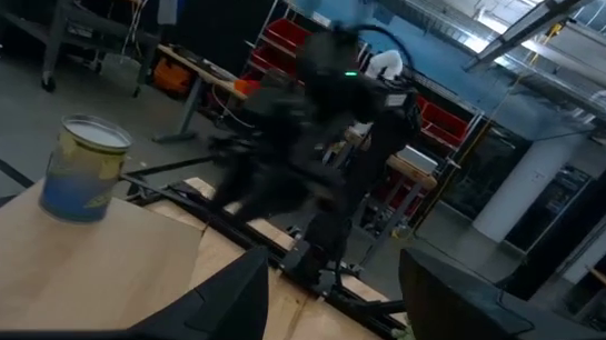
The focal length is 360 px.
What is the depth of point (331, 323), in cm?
73.6
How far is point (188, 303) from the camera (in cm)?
6.7
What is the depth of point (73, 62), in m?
4.210
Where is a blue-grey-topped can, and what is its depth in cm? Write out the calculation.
Location: (88, 155)
Edge pixels: (67, 220), (101, 119)
Apparent size = sqrt((101 - 67)^2 + (220 - 119)^2) = 107 px
True size: about 11.4 cm
Depth = focal length * true size / apparent size = 360 * 11.4 / 107 = 38.4 cm
